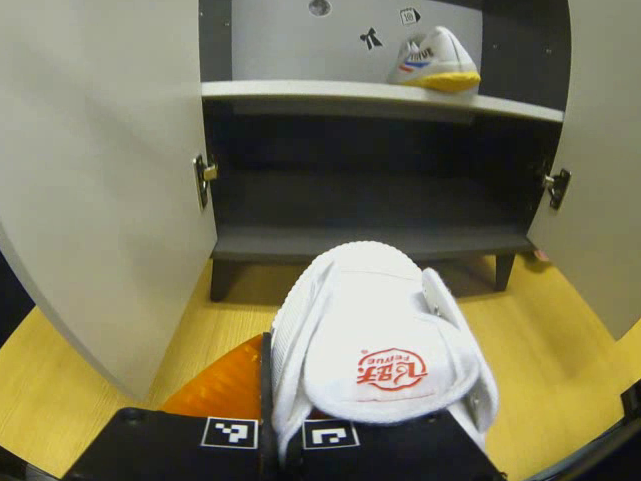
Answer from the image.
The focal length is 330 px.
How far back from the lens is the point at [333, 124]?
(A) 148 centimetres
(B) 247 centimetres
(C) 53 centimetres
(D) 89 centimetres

(C) 53 centimetres

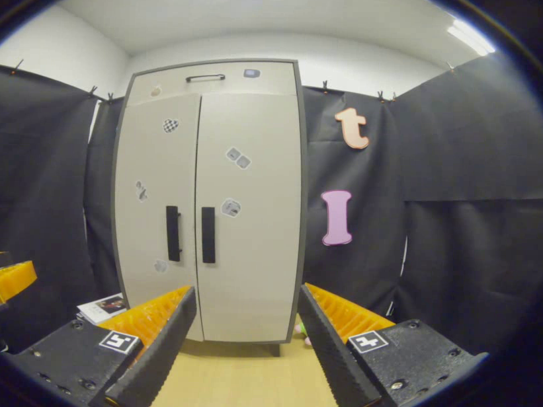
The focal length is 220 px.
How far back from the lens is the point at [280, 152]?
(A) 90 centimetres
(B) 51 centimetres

(B) 51 centimetres

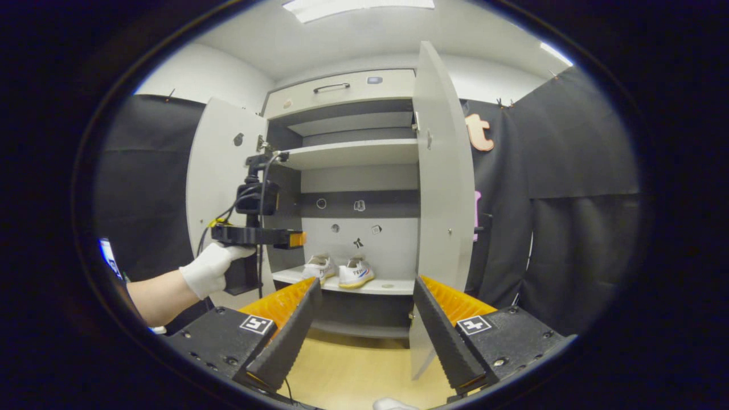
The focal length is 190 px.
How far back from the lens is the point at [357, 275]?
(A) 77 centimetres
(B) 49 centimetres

(B) 49 centimetres

